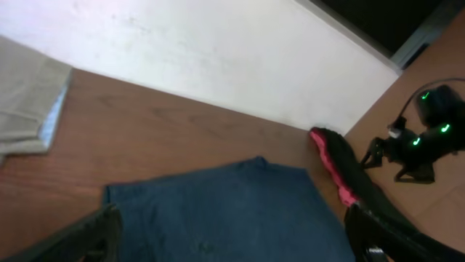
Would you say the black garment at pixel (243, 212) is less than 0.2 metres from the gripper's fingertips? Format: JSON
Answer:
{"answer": false}
